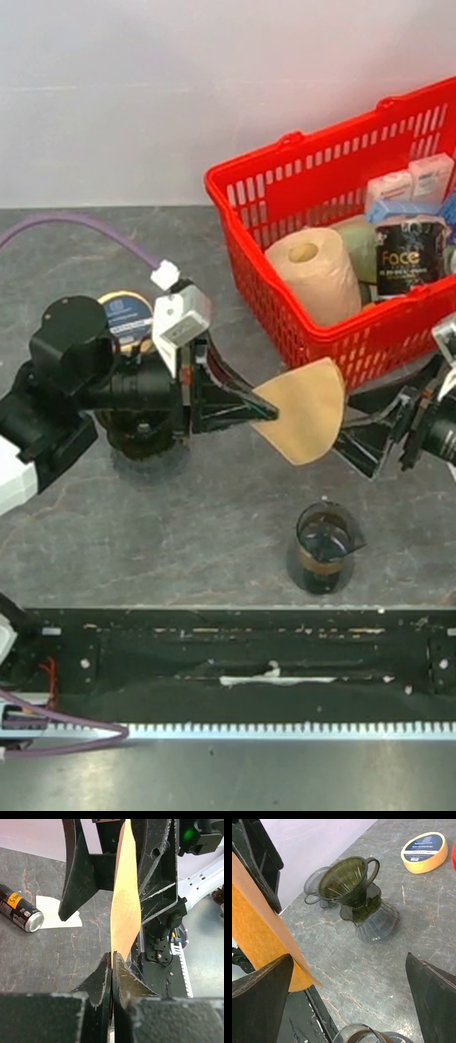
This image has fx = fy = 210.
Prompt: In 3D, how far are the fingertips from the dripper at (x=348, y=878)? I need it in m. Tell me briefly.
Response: About 0.287 metres straight-line.

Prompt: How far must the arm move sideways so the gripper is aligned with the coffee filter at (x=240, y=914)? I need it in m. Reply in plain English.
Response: 0.072 metres to the left to line up with the coffee filter at (x=240, y=914).

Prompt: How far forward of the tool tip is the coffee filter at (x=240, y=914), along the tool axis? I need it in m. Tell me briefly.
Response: Still 0.016 metres.

